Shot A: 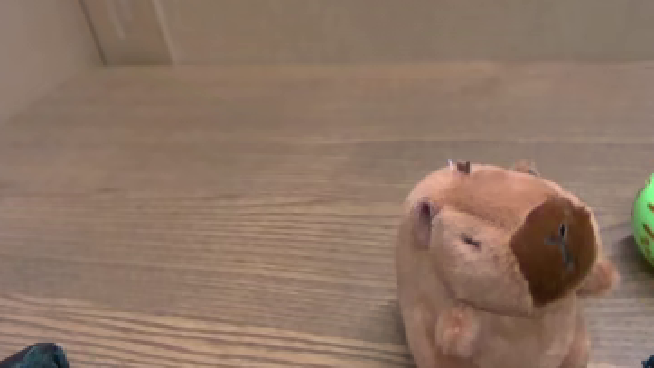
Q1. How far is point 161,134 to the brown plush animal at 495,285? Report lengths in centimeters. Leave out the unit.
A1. 40.7

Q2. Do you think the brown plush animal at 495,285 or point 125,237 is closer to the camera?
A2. brown plush animal at 495,285

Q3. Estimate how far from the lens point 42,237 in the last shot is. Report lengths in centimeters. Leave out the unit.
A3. 43.7

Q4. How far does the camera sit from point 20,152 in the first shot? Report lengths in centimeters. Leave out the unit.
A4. 56.4

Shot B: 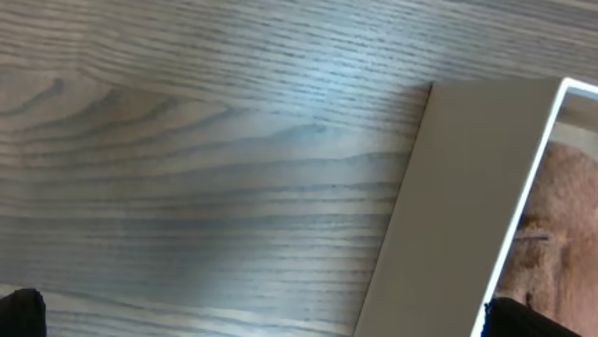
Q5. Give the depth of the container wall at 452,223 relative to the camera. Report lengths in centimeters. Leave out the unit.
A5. 20.7

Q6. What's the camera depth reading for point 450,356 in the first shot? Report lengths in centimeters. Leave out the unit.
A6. 24.1

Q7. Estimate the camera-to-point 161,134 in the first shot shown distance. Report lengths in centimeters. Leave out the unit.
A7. 54.9

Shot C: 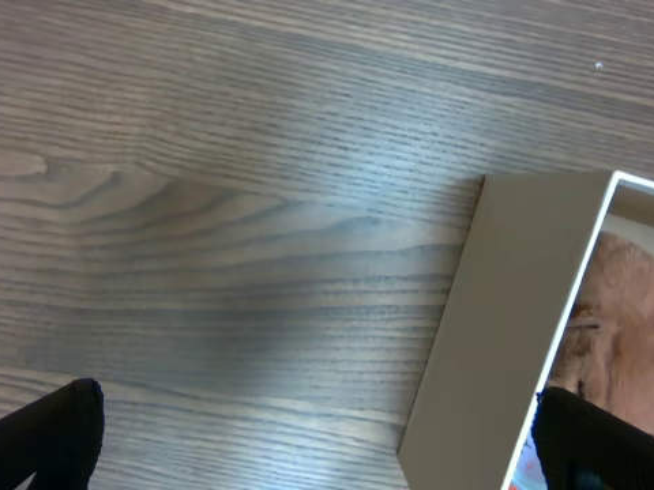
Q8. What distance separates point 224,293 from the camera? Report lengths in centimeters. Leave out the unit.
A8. 25.6

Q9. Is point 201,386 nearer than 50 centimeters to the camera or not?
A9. yes

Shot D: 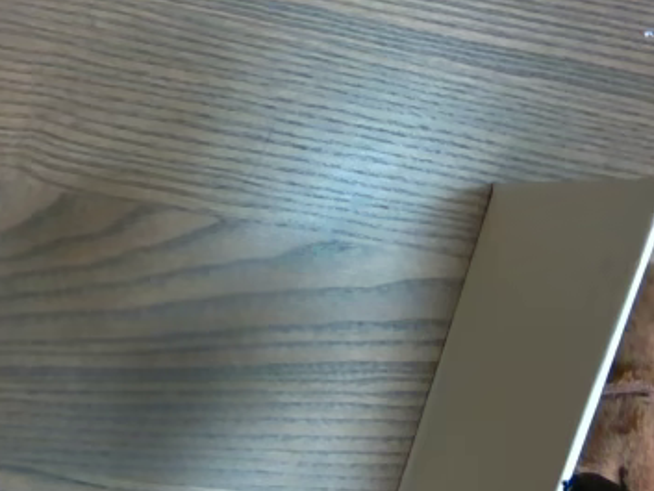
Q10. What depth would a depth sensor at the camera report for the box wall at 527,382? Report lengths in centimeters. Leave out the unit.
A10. 20.0

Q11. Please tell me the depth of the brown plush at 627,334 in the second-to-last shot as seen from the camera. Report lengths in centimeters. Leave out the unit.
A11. 17.3

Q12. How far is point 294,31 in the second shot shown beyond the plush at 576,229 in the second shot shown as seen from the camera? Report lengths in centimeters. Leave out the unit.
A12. 6.4

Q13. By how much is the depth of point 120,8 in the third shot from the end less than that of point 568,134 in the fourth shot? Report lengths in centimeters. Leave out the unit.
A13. 4.2

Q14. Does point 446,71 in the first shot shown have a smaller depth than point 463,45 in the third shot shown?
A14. no

